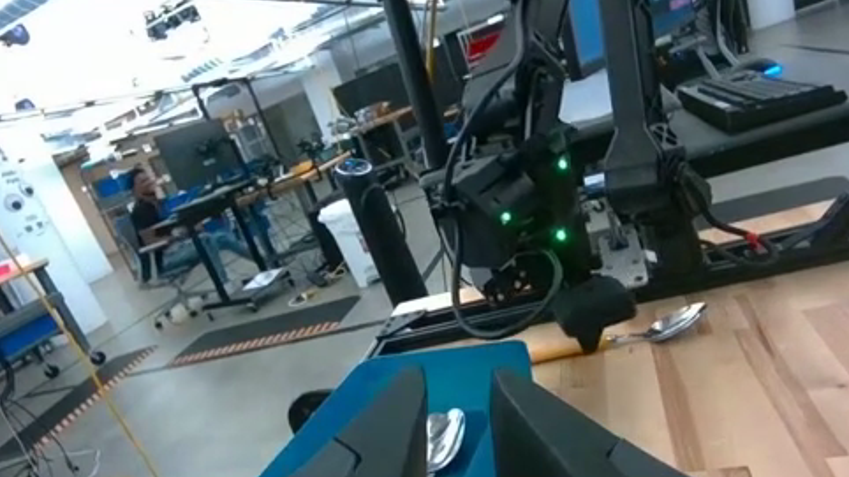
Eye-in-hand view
Query: If I want the jaws centered on the spoon located at 446,423 vertically in the wrist view, how far up or down do I go? Use meters.
Result: The gripper's vertical error to the spoon located at 446,423, expressed in its own frame, is 0.229 m down.
Query: would 0.2 m of forward travel leave the gripper short of the spoon located at 446,423
True or false?
Result: true
